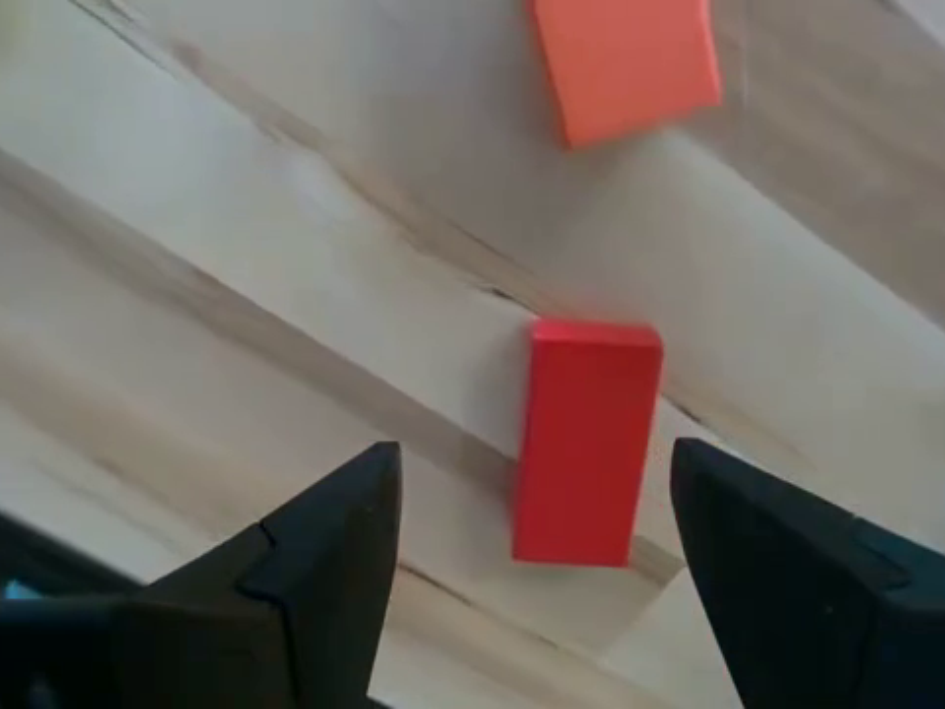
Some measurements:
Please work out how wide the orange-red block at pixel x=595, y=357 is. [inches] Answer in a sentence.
The breadth of the orange-red block at pixel x=595, y=357 is about 1.1 inches.

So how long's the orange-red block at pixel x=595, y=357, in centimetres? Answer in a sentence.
Taking its longest dimension, the orange-red block at pixel x=595, y=357 measures about 6.2 centimetres.

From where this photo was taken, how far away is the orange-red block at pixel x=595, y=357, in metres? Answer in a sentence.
The orange-red block at pixel x=595, y=357 appears at a camera distance of 0.145 metres.

